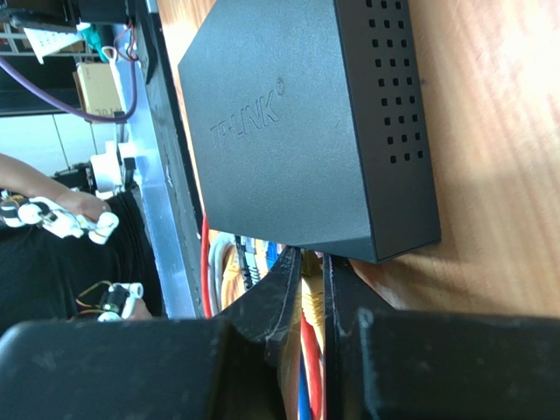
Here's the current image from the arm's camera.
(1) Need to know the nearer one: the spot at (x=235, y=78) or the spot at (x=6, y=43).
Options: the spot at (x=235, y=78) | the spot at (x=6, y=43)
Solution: the spot at (x=235, y=78)
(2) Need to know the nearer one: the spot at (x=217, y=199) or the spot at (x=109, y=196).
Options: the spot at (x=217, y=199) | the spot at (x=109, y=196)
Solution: the spot at (x=217, y=199)
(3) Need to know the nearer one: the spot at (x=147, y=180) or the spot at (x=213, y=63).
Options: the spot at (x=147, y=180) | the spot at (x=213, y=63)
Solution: the spot at (x=213, y=63)
